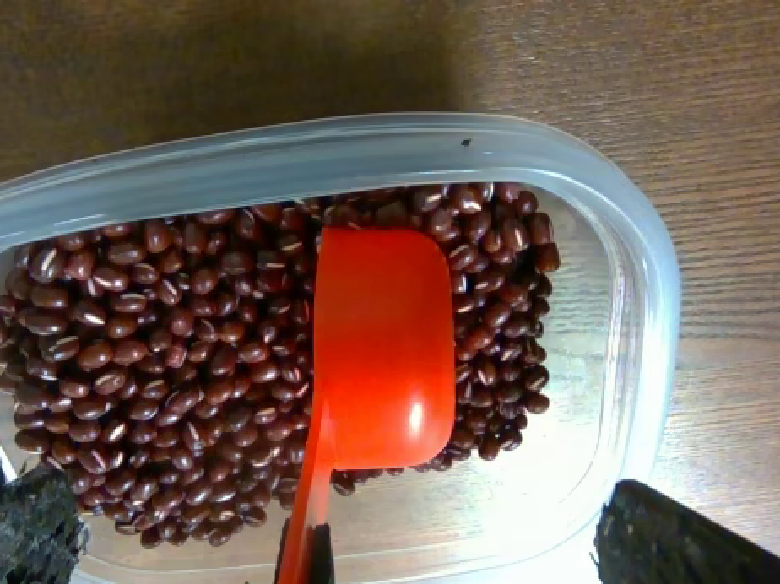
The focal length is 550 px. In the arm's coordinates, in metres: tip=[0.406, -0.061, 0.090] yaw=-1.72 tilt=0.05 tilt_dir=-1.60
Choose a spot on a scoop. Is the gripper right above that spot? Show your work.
Scoop: pixel (382, 416)
Where the gripper would land: (341, 434)
Error right in the image ≈ 0.008 m
Error up in the image ≈ 0.004 m
Image right, in the arm's axes = (cos(yaw), sin(yaw)) = (cos(-1.72), sin(-1.72)) = (-0.149, -0.989)
Image up, in the arm's axes = (-sin(yaw), cos(yaw)) = (0.989, -0.149)
Move = error right × image right + error up × image up = 0.008 × (-0.149, -0.989) + 0.004 × (0.989, -0.149) = (0.003, -0.009) m
Target = tip + move = (0.406, -0.061) + (0.003, -0.009) = (0.409, -0.070) m
Length of the move = √(0.003² + (-0.009)²) = 0.009 m
Lined up (within 0.02 m)? 0.009 < 0.02, so yes
